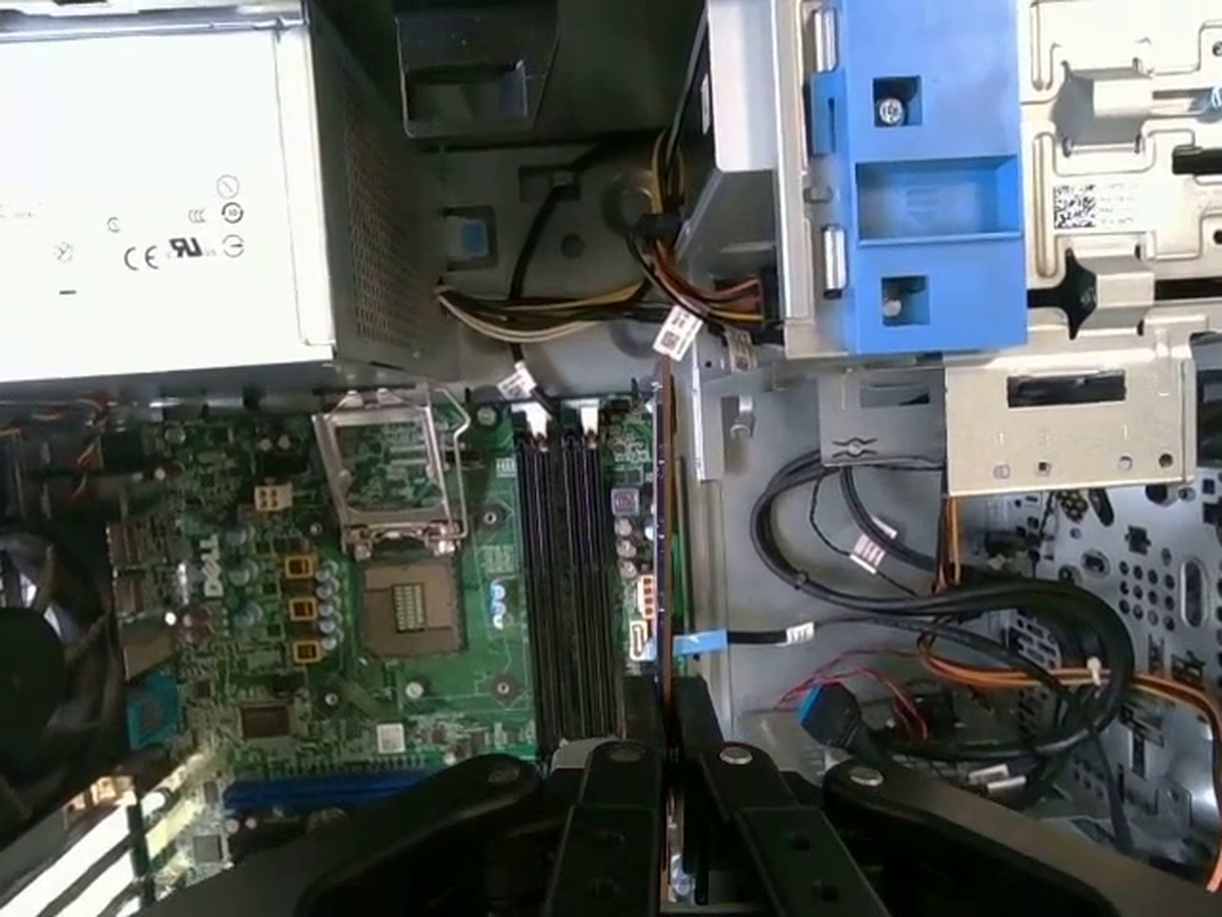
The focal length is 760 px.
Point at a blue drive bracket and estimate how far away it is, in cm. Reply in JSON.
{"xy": [913, 119], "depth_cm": 16.7}
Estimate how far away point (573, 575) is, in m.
0.32
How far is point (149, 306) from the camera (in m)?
0.17
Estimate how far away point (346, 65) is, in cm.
19.7
